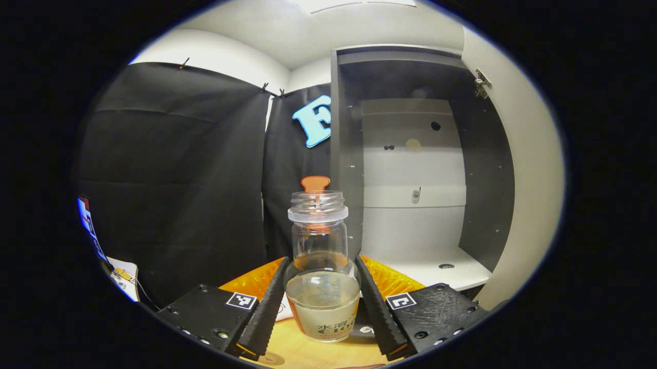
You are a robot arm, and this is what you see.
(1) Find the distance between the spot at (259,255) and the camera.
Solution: 76.3 cm
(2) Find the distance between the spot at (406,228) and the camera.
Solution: 48.9 cm
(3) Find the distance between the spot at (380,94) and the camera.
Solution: 45.8 cm
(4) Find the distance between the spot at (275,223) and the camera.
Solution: 81.7 cm
